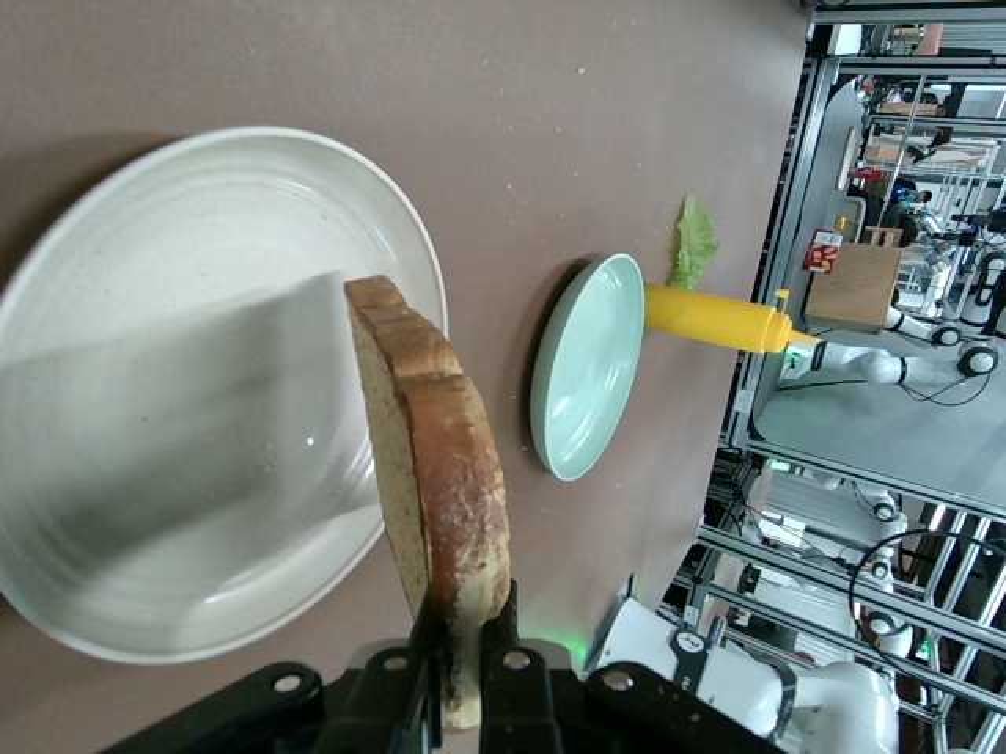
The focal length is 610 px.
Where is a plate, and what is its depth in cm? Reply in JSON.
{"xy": [190, 490], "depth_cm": 22.8}
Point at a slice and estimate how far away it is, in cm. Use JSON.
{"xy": [431, 435], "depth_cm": 13.1}
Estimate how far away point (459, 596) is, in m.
0.13
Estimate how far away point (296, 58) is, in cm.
23.8
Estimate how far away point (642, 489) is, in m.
0.92
